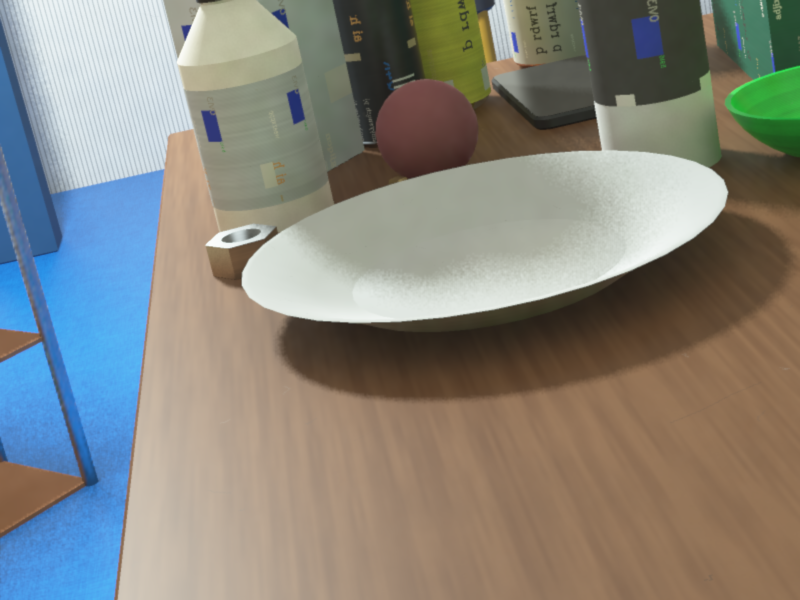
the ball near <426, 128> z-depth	86.2 cm
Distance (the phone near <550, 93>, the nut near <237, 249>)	29.2 cm
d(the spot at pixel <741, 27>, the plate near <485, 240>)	29.6 cm
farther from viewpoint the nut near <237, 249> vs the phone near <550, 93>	The phone
